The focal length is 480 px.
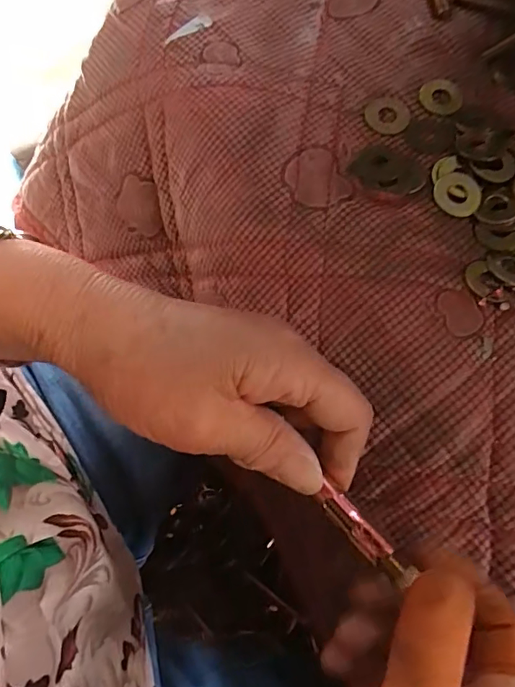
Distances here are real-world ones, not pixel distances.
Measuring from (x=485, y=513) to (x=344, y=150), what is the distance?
0.631 feet

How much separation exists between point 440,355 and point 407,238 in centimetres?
6.1

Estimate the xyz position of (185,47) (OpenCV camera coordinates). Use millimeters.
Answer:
(-43, -174, 285)

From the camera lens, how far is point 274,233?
24.5 cm

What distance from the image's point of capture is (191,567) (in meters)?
0.51

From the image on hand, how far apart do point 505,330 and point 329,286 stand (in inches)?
3.37

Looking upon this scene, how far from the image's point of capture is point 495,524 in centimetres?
20.8

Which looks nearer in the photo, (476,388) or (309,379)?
(309,379)

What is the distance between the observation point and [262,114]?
260 millimetres

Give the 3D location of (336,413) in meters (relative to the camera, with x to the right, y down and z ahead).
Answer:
(0.029, 0.026, 0.180)

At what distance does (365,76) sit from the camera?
0.28m

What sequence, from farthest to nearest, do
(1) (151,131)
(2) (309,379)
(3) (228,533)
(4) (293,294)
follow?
(3) (228,533), (1) (151,131), (4) (293,294), (2) (309,379)

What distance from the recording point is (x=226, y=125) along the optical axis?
26.0 cm

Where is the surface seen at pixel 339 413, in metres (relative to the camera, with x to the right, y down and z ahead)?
(0.030, 0.026, 0.180)

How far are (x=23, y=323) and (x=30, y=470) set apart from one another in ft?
0.33

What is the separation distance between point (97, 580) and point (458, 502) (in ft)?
0.54

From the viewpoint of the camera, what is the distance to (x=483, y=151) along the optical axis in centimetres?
25.8

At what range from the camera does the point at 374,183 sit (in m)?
0.25

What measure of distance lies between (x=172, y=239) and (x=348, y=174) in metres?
0.11

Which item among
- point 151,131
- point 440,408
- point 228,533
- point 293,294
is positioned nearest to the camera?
point 440,408

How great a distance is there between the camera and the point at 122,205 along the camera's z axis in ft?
1.03

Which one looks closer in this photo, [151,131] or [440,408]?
[440,408]
